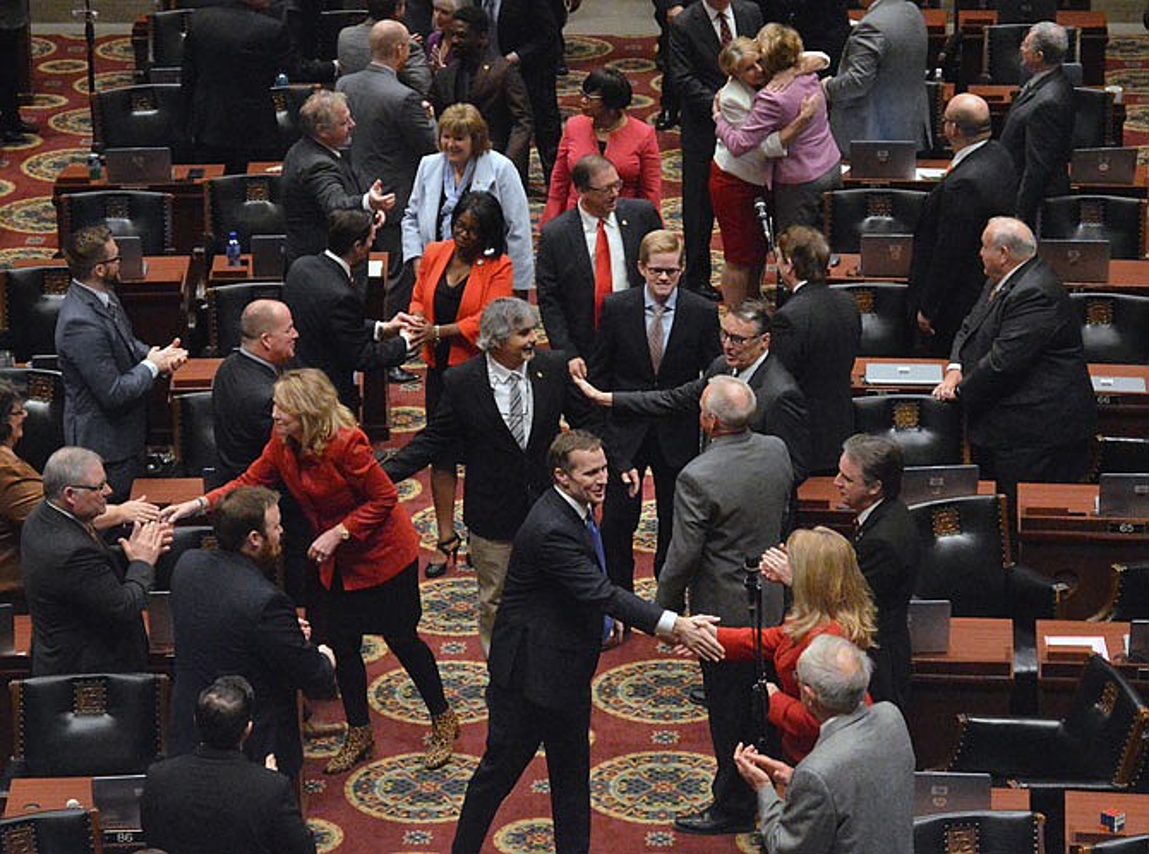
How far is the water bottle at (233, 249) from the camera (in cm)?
1937.5
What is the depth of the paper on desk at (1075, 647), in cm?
1381.2
